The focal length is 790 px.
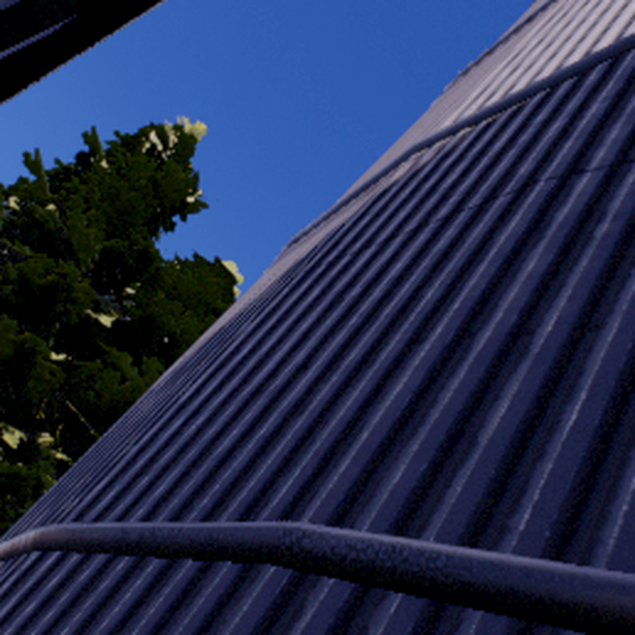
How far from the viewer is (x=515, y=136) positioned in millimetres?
3715

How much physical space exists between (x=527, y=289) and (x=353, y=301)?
3.05 ft

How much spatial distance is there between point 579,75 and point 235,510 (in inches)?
115

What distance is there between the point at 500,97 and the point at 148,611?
3.68 metres

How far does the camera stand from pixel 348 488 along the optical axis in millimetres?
1969

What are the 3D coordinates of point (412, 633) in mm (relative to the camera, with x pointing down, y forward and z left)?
(581, 1511, -174)

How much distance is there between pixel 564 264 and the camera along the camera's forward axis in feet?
7.73

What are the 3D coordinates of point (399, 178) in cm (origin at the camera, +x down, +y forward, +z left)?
(-81, 451, -47)

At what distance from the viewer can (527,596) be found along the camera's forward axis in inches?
56.0

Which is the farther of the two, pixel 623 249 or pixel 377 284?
pixel 377 284

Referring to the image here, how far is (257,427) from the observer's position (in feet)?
8.69

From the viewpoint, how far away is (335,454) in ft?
7.00

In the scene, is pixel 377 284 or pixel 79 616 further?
pixel 377 284

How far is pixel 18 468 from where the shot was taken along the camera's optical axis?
13.2 meters

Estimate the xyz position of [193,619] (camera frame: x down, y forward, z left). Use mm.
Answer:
(696, 1886, 292)

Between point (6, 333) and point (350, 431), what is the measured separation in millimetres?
11435

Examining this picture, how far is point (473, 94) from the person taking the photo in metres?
5.29

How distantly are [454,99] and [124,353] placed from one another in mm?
12524

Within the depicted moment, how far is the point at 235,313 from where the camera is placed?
490 centimetres

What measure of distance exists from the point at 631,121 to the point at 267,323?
176 cm
